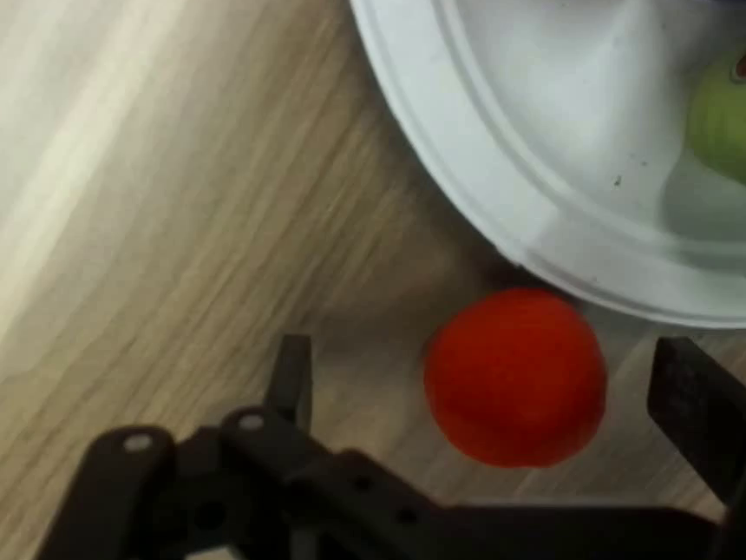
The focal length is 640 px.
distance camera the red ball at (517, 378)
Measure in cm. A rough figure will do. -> Roughly 14 cm from the viewpoint.
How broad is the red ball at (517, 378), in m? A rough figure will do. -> That'd be about 0.04 m.
